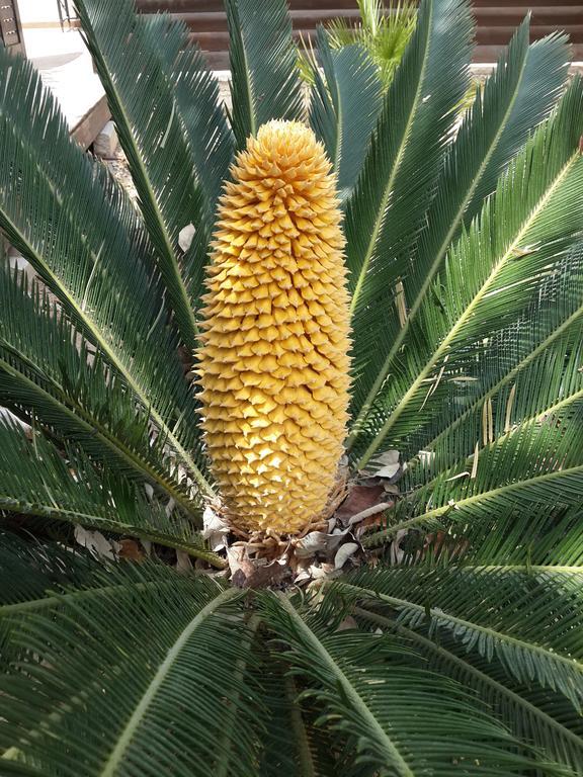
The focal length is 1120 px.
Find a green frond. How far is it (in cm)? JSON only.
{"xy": [449, 212], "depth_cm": 139.8}
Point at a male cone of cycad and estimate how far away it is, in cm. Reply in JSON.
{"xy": [277, 333], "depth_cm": 113.0}
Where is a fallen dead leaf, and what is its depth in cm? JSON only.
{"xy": [359, 501], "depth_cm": 130.8}
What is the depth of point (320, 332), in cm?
114.1
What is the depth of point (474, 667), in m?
1.077
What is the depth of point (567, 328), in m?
1.313
